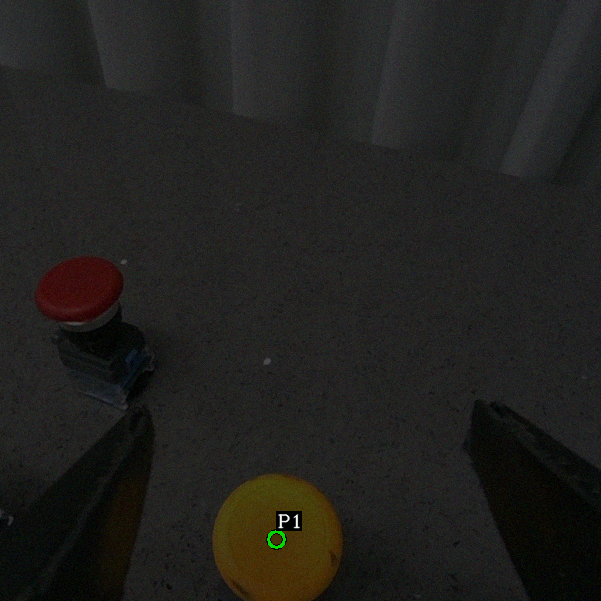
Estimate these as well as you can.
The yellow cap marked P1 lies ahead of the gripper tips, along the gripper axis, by 0.016 m.
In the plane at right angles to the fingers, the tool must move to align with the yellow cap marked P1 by 0.001 m left and 0.061 m down.
